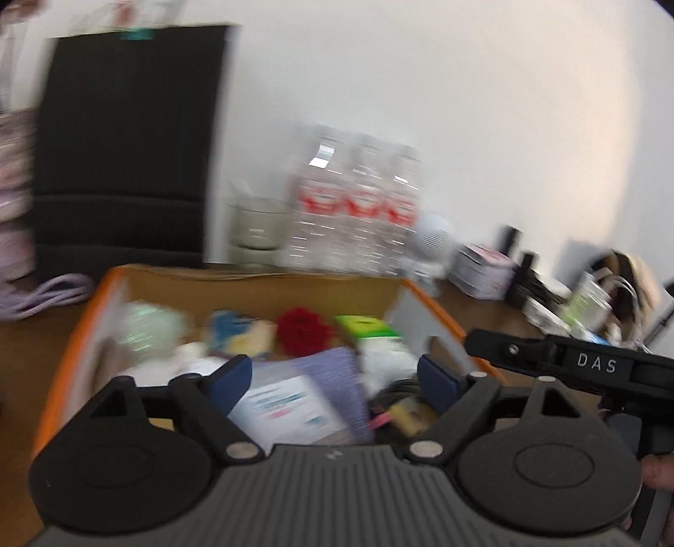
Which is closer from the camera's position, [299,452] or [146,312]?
[299,452]

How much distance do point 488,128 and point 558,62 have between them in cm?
28.9

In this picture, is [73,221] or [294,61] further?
[294,61]

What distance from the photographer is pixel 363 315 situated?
38.5cm

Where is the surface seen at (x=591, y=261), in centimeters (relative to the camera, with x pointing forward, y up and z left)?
(75.7, 6.6, -81.5)

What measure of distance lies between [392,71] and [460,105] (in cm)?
13.7

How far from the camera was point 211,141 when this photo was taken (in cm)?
29.2

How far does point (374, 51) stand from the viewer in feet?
1.23

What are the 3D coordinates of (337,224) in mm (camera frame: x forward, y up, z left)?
(443, 81, -3)

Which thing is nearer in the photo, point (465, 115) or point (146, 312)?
point (146, 312)

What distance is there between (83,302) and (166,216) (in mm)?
157

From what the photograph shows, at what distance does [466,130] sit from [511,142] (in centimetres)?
11.9

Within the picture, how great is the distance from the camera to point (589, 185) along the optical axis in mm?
609

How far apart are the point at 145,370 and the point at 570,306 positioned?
0.66m

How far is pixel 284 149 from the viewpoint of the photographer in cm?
42.3

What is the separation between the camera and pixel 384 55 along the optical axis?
38.0cm

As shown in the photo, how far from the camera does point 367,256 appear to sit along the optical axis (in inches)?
19.34

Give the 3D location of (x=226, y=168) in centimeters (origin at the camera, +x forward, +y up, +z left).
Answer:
(41.4, 16.3, 15.6)

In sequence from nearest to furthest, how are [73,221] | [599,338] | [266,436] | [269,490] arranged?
[269,490]
[266,436]
[73,221]
[599,338]

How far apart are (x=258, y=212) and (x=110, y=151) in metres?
0.22

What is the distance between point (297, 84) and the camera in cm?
37.8

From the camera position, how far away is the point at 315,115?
0.41 m

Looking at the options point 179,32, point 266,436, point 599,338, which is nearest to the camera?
point 266,436
